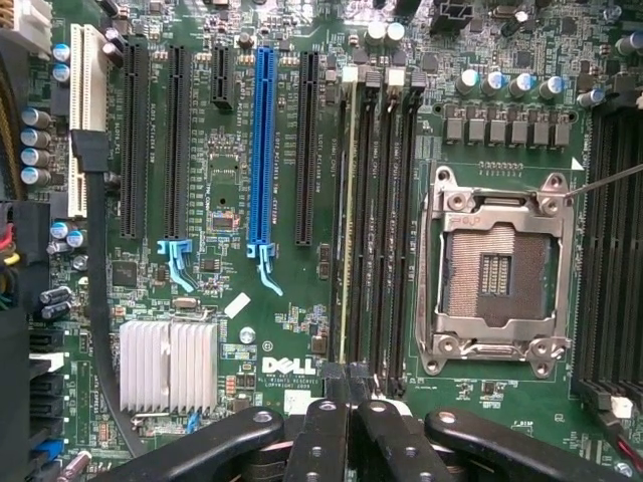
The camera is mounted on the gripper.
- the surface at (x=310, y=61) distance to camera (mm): 183
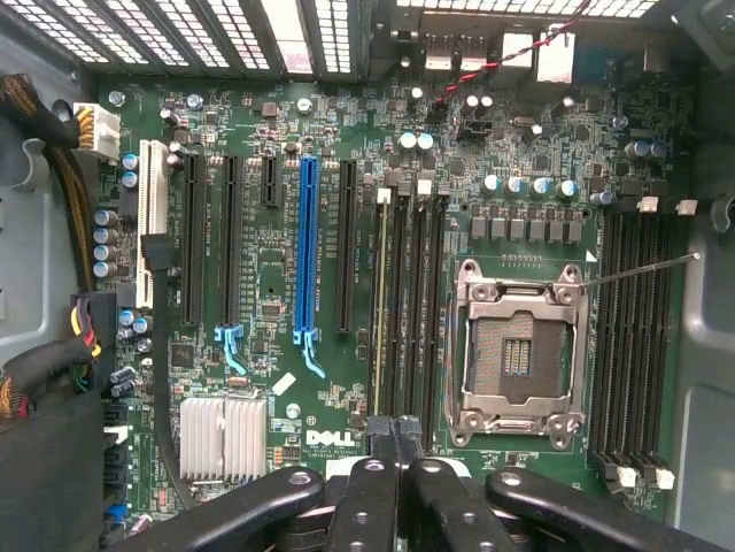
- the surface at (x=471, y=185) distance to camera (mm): 245
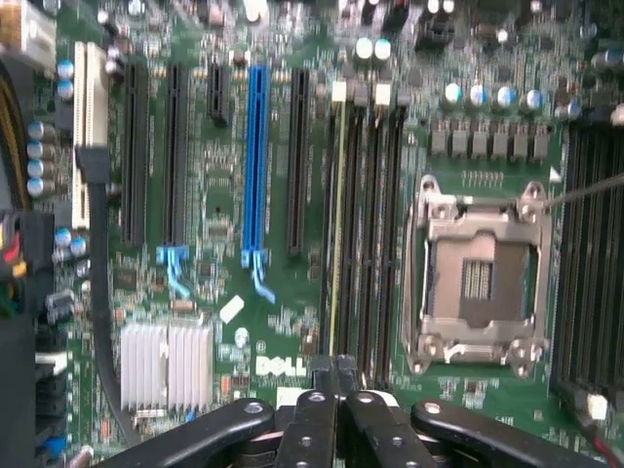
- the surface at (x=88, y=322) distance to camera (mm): 200
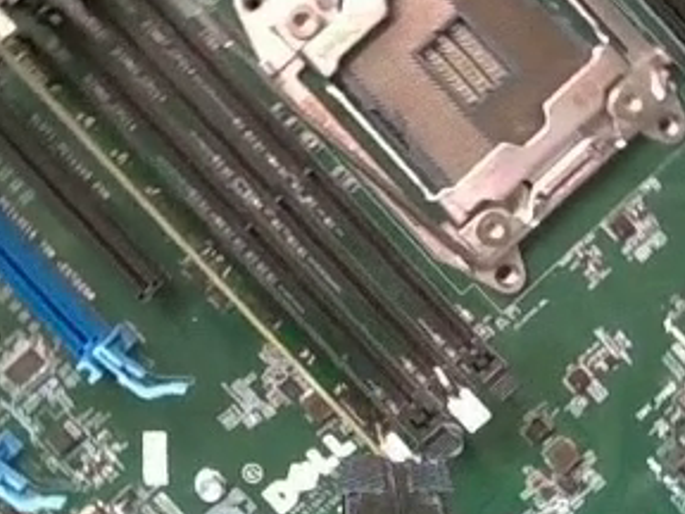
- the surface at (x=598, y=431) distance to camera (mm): 247
